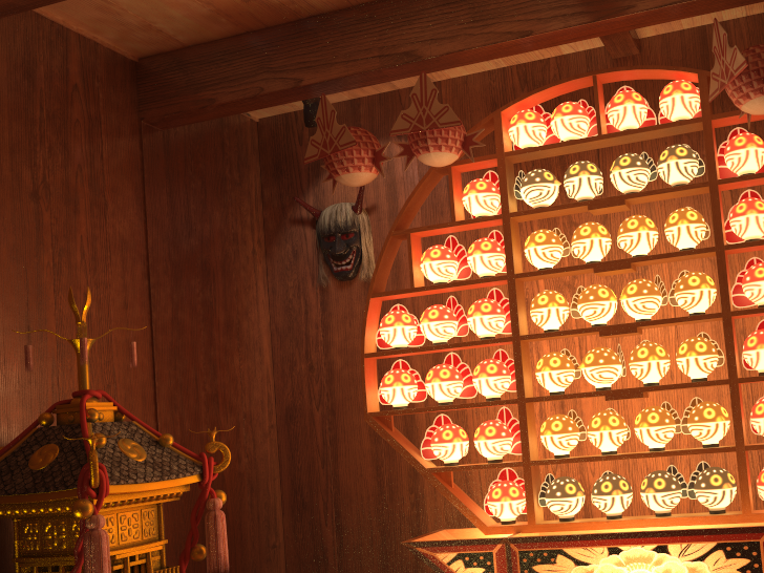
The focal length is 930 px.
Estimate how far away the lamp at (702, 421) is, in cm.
309.5
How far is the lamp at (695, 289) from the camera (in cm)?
313.0
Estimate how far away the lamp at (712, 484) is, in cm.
308.1
